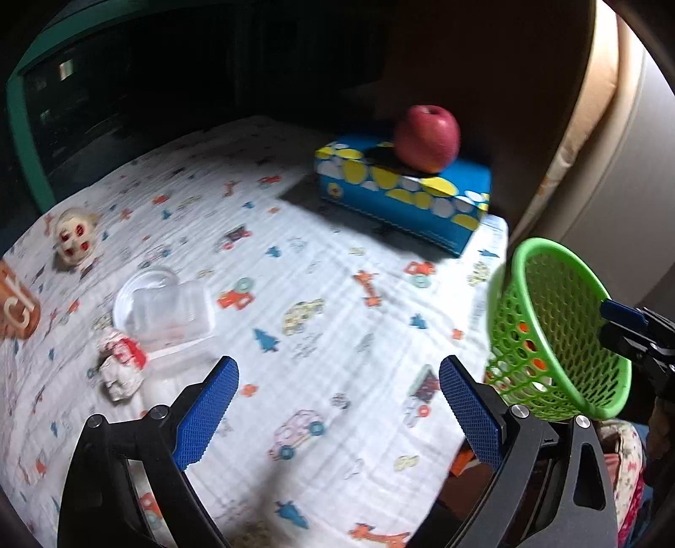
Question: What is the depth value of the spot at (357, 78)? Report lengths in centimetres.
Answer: 44.8 centimetres

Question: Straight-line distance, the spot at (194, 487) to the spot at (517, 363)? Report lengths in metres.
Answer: 0.345 metres

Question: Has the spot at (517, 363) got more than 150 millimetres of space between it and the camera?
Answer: Yes

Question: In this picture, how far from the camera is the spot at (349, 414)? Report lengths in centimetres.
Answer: 19.8 centimetres

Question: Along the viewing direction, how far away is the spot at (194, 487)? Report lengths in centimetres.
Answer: 14.2 centimetres

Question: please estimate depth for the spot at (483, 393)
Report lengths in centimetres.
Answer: 7.8 centimetres

